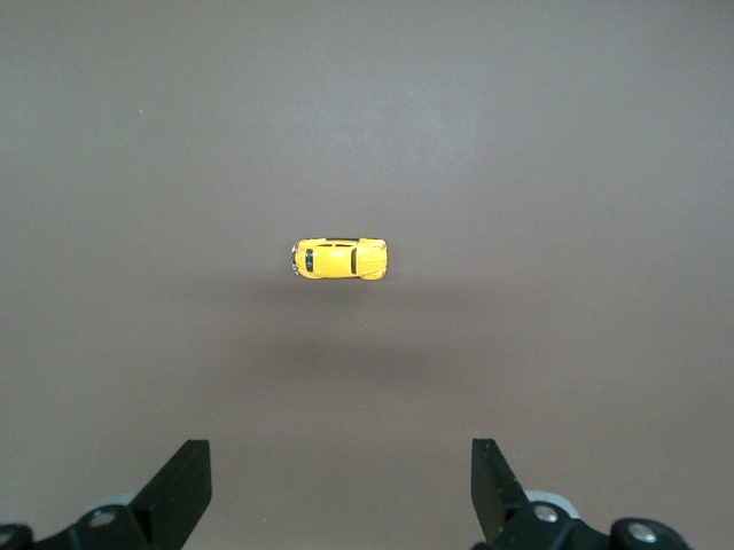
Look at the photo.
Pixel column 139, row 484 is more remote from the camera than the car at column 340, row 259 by 9.6 centimetres.
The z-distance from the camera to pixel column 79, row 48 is 48.5 centimetres.
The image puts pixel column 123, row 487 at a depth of 59.1 centimetres.
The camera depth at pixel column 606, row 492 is 58.4 centimetres.
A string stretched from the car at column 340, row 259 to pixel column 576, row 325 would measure 30.0 centimetres.
